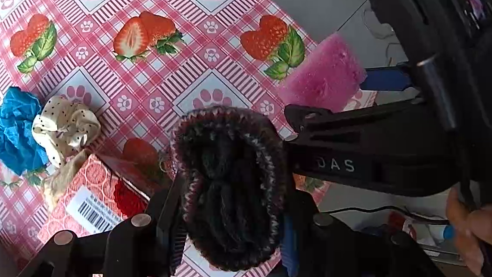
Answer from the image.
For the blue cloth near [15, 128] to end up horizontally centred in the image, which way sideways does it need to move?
right
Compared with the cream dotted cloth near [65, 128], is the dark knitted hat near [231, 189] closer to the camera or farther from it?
closer
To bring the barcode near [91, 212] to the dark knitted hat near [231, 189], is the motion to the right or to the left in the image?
right
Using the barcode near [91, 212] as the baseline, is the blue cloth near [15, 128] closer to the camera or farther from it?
farther
